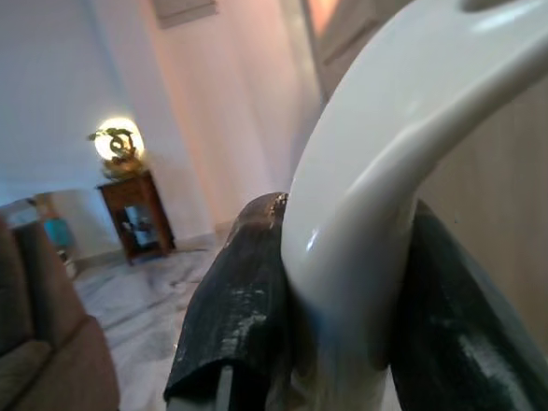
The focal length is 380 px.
For the log: distance between the surface at (359, 278) and the surface at (497, 207)? 1.094 m
What's the length of the vector from the surface at (518, 224) to the surface at (306, 357)? 1.136 m
camera distance: the surface at (306, 357) less than the surface at (532, 157)? Reply YES or NO. YES
I want to know how far the surface at (508, 182) is from the camera. 0.968 m
What depth does the camera see the surface at (359, 278) at? 0.058 m
Please report the distance between the lens and the surface at (526, 117). 0.916 m
Tell me the distance between the camera and the surface at (497, 207). 0.989 m
How far away does the surface at (518, 224) sit from the point where this was shot? 1.002 m
